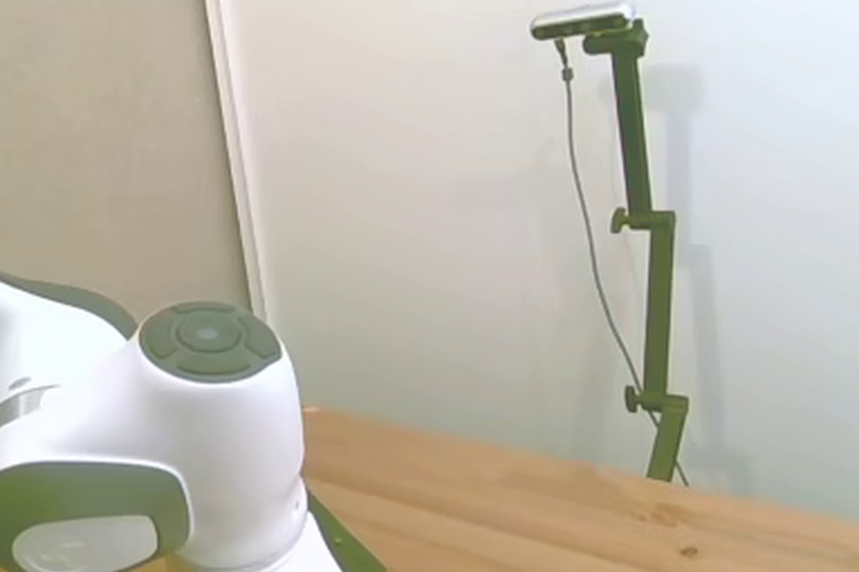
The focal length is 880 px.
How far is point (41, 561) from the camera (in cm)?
43.2
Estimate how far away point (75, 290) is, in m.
0.53
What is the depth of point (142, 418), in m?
0.42
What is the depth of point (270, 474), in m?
0.45
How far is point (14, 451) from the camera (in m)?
0.42
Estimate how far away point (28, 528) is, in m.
0.42
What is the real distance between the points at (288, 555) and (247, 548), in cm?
3.0
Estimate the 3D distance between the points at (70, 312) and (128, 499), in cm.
13.7
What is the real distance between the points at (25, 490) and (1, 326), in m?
0.12
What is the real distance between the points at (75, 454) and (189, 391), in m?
0.06
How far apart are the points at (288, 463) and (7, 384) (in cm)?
15.5
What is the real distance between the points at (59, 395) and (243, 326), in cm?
9.8
